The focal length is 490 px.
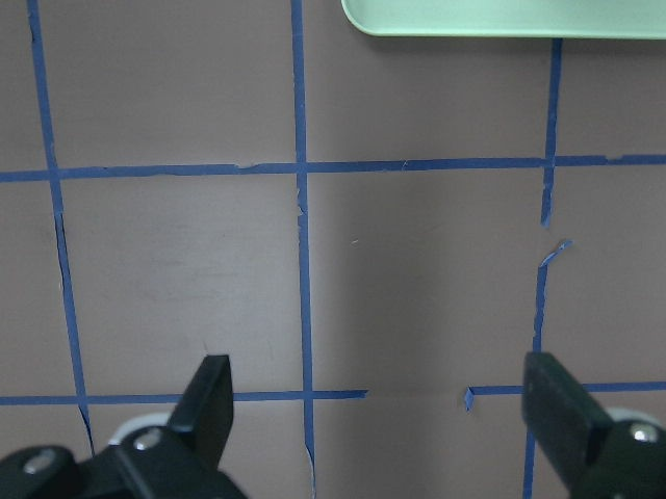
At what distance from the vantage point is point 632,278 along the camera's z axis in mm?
490

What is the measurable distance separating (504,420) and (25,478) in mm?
510

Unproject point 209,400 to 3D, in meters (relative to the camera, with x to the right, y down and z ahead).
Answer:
(-0.033, 0.038, 0.122)

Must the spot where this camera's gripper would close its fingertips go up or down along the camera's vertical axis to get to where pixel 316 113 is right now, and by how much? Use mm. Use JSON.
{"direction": "up", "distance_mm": 164}

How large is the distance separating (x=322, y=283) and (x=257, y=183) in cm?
11.7

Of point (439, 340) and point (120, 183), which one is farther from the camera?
point (439, 340)

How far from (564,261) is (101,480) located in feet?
1.56

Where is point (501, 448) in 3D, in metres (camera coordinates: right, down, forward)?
(0.172, 0.218, 0.526)

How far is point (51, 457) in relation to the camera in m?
0.09

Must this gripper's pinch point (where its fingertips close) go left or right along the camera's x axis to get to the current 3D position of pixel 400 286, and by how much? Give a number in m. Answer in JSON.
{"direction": "right", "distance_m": 0.047}

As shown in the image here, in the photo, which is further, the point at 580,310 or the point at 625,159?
the point at 580,310

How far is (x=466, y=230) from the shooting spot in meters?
0.48

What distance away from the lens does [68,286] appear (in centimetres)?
48.4

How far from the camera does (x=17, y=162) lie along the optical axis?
46.2cm

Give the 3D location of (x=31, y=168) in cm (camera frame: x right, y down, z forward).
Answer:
(-29.6, -7.5, 46.3)

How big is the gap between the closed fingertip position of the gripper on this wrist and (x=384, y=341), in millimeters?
347

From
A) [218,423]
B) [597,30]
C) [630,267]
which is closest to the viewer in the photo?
[218,423]

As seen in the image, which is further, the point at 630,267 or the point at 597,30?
the point at 630,267

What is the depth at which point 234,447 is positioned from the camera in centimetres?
52.1

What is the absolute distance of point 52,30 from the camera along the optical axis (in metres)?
0.44

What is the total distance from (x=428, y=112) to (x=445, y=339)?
0.23m

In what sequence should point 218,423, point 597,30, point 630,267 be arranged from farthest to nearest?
point 630,267 > point 597,30 > point 218,423

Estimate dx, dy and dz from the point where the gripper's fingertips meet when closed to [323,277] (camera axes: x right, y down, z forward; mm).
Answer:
(-30, -9, 326)

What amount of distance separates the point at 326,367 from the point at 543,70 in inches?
14.06

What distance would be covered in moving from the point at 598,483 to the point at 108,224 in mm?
481

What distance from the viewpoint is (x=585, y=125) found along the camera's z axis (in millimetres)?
460

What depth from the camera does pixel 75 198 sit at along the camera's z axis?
1.536 feet
